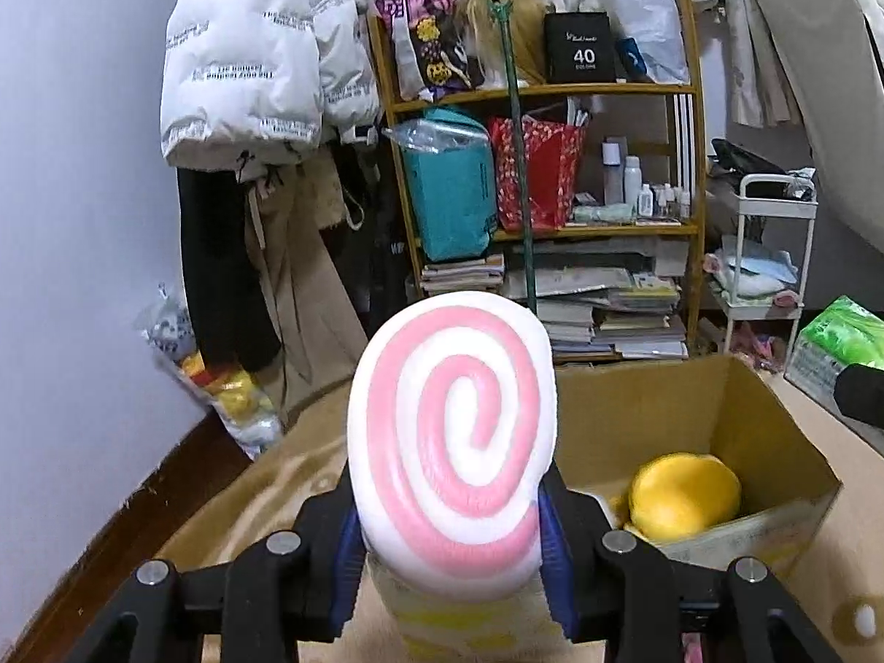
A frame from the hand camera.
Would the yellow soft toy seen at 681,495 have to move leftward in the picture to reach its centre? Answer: Yes
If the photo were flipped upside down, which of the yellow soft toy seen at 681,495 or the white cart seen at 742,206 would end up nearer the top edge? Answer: The yellow soft toy
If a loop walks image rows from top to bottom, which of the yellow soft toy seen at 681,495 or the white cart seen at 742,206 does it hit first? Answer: The white cart
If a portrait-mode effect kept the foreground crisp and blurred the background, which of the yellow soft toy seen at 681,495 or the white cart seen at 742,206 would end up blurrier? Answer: The white cart
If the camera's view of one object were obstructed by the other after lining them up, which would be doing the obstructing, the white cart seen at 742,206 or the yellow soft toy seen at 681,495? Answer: The yellow soft toy
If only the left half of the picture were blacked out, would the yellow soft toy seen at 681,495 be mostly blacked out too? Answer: No
